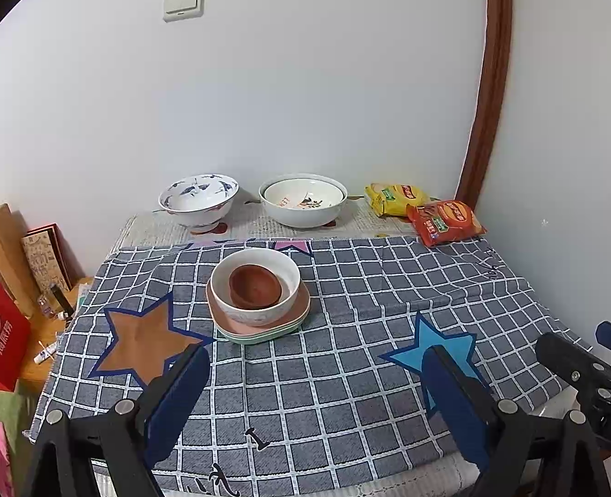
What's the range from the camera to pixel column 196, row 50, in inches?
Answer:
18.8 in
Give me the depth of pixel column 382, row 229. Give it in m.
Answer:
0.629 m
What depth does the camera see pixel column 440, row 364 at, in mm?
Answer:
93 mm
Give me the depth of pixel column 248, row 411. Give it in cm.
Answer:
28.8 cm
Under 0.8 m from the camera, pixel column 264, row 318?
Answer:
Yes
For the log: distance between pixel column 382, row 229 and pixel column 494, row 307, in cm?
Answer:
30.3 cm
